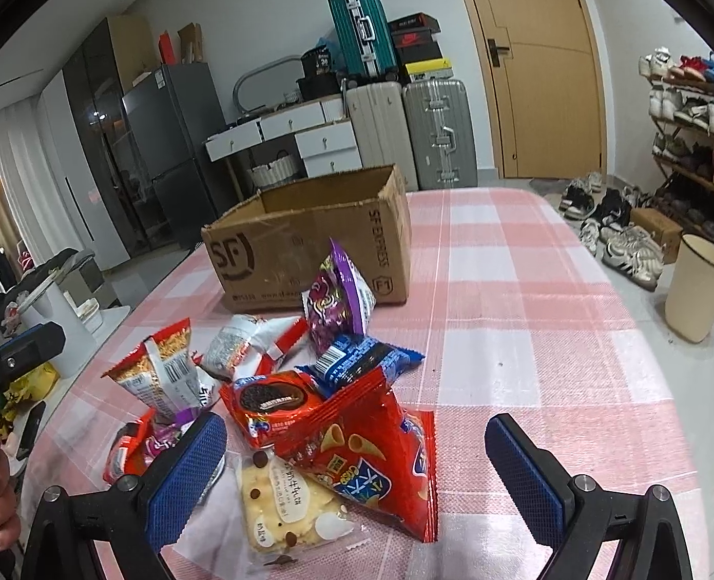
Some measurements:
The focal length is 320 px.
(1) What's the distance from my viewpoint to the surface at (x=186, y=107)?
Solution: Approximately 182.1 centimeters.
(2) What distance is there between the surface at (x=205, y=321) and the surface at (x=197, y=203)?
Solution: My estimate is 225.4 centimeters.
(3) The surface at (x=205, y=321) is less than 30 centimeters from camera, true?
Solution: No.
